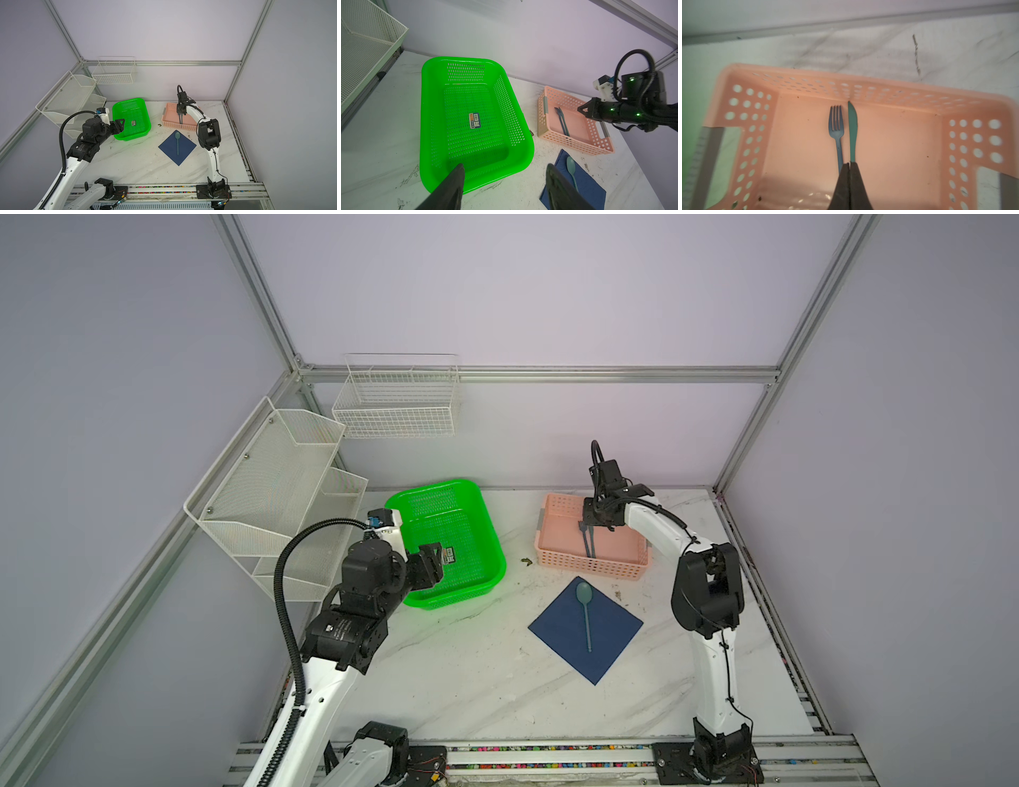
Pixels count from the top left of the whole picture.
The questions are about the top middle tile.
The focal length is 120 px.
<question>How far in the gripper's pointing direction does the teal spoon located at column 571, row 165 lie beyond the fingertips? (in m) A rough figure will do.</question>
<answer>0.23</answer>
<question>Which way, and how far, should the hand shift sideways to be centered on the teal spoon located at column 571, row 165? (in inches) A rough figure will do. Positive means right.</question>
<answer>+10</answer>
